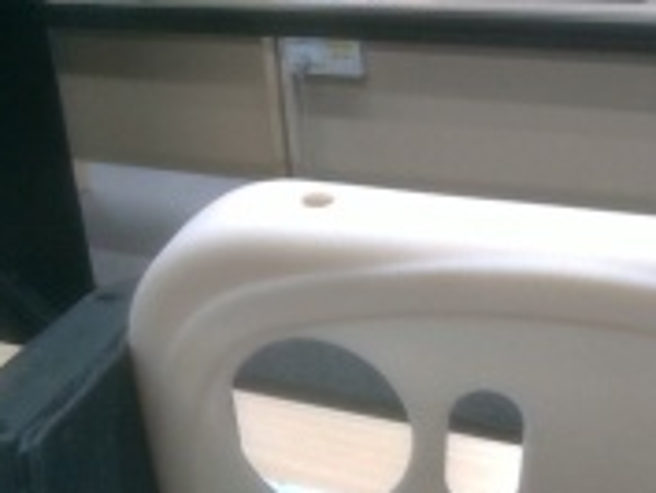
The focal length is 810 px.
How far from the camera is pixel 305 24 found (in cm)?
116.3

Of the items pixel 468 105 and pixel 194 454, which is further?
pixel 468 105

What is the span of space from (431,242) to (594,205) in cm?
162.8

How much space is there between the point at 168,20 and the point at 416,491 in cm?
126.5

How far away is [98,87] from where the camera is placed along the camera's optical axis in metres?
2.046

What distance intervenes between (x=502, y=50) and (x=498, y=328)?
1.587 m

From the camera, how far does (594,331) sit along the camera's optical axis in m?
0.065

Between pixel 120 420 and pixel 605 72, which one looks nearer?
pixel 120 420

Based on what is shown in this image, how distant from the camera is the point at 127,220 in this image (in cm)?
270.0

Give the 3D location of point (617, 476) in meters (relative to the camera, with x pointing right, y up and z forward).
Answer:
(0.026, -0.020, 0.068)

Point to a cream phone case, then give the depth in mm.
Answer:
[591, 457], 68 mm

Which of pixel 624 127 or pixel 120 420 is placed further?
pixel 624 127

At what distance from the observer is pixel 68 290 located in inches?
63.63

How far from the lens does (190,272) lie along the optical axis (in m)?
0.077

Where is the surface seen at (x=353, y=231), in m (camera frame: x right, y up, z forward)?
(0.003, 0.001, 0.072)

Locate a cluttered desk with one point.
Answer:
(591, 5)

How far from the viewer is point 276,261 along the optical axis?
74 millimetres

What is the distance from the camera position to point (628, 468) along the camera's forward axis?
0.068 m
